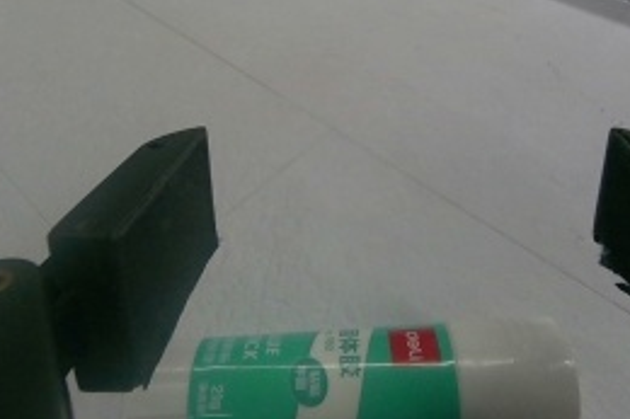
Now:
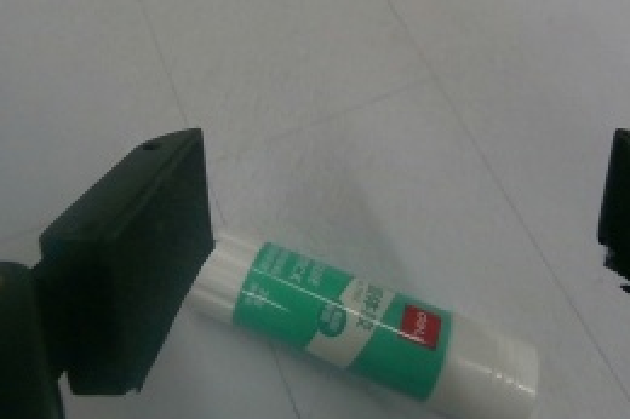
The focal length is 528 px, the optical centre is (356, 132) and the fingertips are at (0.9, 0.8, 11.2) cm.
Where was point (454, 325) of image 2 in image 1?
[451, 329]
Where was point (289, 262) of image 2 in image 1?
[237, 345]
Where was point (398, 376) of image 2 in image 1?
[413, 410]
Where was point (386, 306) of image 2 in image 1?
[367, 343]
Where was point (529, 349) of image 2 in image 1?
[543, 320]
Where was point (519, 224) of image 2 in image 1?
[476, 223]
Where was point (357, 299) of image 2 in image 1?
[330, 348]
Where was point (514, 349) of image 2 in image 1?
[527, 326]
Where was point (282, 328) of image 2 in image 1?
[256, 417]
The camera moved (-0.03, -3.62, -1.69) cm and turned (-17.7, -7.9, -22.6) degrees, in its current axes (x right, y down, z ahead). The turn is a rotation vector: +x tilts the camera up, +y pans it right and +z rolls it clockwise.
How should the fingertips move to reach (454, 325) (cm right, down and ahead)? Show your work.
In image 1: (451, 329)
Lens distortion: small
With the camera's turn undone = (451, 329) rotated by (17.7, 7.9, 22.6) degrees = (468, 197)
Parallax in y = 197 - 325 = -128 px
Pixels from centre = 197 - 132 = 65 px
Depth = (focal length * move down - pixels from centre * move ahead) / parallax = (528 * (-3.62) - 65 * (-1.69)) / (-128) = (-1911.36 - (-109.85)) / (-128) = -1801.51 / (-128) = 14.1 cm
Right of the camera = (x - centre x) * depth / focal length = (454 - 356) * 14.1 / 528 = 2.6 cm
Down from the camera = (y - centre y) * depth / focal length = (325 - 132) * 14.1 / 528 = 5.2 cm
Offset = (right, down, depth) - fingertips = (2.6, 5.2, 14.1) - (0.9, 0.8, 11.2) = (1.7, 4.4, 2.9) cm
Between the fingers? no
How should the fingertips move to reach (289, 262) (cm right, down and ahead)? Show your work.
In image 1: (237, 345)
Lens distortion: small
With the camera's turn undone = (237, 345) rotated by (17.7, 7.9, 22.6) degrees = (279, 130)
Parallax in y = 130 - 262 = -132 px
Pixels from centre = 130 - 132 = -2 px
Depth = (focal length * move down - pixels from centre * move ahead) / parallax = (528 * (-3.62) - (-2) * (-1.69)) / (-132) = (-1911.36 - 3.38) / (-132) = -1914.74 / (-132) = 14.5 cm
Right of the camera = (x - centre x) * depth / focal length = (289 - 356) * 14.5 / 528 = -1.8 cm
Down from the camera = (y - centre y) * depth / focal length = (262 - 132) * 14.5 / 528 = 3.6 cm
Offset = (right, down, depth) - fingertips = (-1.8, 3.6, 14.5) - (0.9, 0.8, 11.2) = (-2.7, 2.8, 3.3) cm
Between the fingers? no
